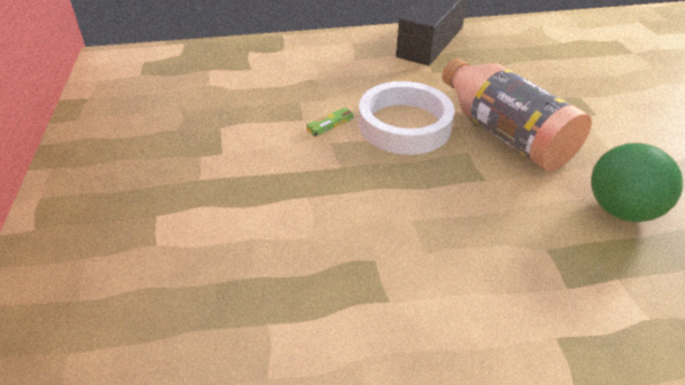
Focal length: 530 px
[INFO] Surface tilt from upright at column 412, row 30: 0°
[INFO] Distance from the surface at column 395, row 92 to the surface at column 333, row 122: 8.0 centimetres
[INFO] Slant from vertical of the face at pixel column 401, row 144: 0°
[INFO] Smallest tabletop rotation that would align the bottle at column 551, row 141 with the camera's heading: 34°
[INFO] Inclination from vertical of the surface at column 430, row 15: 90°
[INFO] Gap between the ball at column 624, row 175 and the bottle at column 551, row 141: 3.2 centimetres
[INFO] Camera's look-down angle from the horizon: 43°
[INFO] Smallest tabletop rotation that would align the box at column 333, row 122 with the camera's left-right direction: 39°
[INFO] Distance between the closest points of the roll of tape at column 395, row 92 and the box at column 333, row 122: 0.6 centimetres
